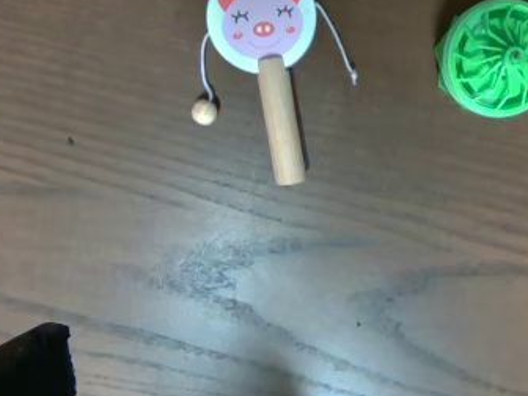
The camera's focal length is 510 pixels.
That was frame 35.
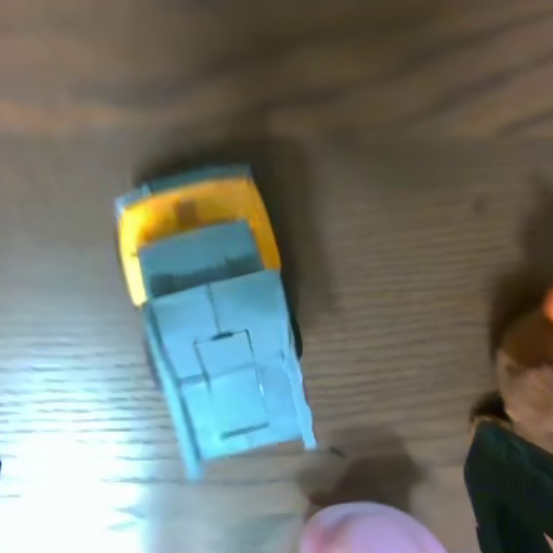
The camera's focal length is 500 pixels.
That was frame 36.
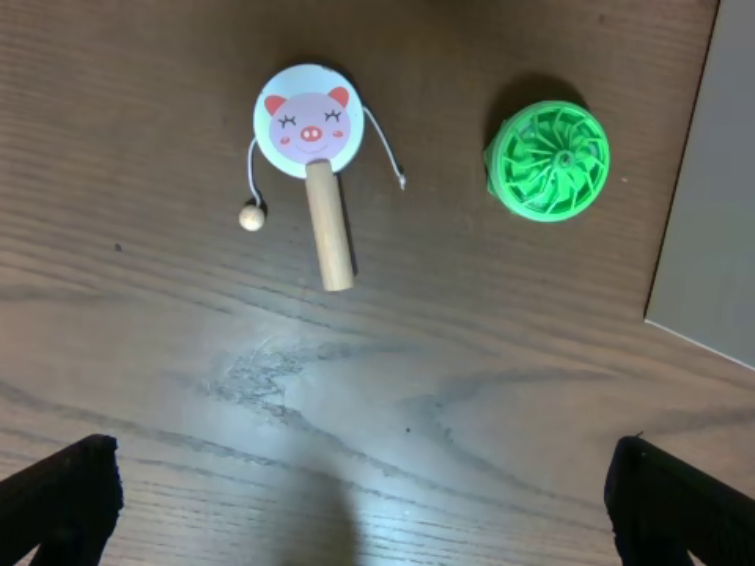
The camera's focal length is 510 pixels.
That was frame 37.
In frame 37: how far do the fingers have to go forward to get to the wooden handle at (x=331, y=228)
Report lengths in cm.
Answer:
15.0
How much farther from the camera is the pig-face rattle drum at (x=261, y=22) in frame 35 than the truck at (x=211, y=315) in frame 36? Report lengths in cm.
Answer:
7.7
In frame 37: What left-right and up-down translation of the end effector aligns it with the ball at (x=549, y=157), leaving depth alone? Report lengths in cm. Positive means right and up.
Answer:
[8.3, 2.5]
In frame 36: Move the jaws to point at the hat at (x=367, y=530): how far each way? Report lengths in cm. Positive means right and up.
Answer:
[6.7, -13.5]
